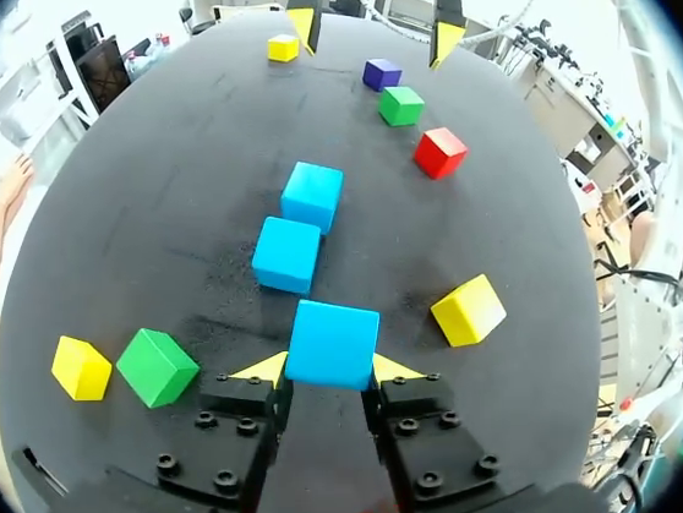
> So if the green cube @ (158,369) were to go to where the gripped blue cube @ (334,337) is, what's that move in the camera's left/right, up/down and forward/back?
right 8.6 cm, then up 2.6 cm, then back 0.8 cm
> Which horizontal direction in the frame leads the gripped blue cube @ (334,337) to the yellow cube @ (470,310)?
right
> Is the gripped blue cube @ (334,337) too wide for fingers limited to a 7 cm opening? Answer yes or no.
no
